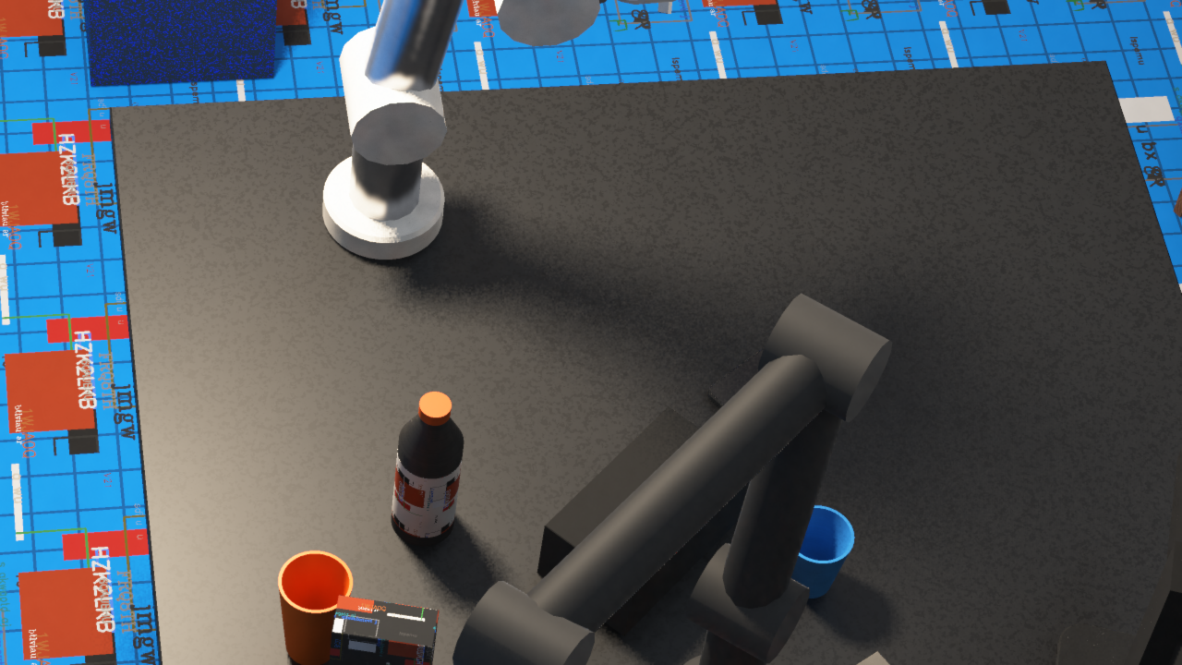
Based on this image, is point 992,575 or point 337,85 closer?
point 992,575

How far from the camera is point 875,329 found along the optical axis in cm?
354.9

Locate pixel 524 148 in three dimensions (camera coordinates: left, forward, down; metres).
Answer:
(0.071, 3.652, -0.196)

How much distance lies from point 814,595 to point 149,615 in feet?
3.94

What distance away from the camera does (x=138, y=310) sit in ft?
11.37

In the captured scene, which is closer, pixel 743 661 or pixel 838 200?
pixel 743 661

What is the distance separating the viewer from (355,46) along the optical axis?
3.42m

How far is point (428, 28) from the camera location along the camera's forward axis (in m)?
3.30

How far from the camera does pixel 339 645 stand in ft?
10.07

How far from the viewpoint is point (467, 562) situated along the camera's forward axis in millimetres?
3319

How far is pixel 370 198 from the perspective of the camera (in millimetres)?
3502

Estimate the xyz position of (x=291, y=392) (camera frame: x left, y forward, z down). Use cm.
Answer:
(29.9, 342.3, 5.9)

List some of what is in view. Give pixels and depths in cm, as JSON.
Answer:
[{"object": "bottle", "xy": [428, 474], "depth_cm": 323.1}]

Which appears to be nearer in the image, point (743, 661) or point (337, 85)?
point (743, 661)

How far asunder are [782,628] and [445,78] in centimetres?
193.1

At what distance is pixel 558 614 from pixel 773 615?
0.39 meters

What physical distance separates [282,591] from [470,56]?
1.84m

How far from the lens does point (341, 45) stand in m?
4.87
